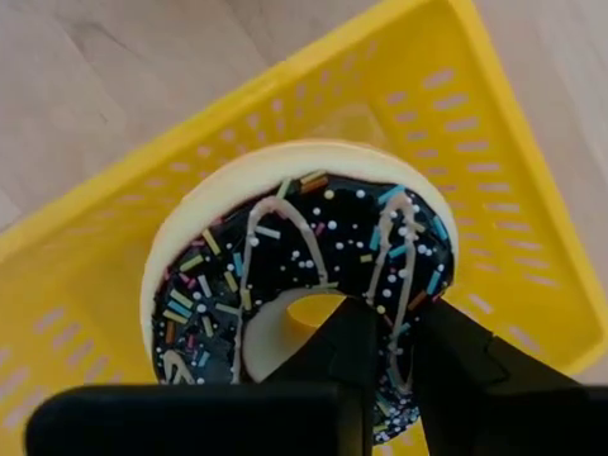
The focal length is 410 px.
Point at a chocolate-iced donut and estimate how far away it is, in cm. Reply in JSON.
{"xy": [323, 221], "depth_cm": 8.6}
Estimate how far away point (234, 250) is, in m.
0.09
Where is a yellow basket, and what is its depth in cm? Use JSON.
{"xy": [395, 86], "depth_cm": 13.2}
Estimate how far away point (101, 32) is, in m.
0.13
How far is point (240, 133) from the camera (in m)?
0.10
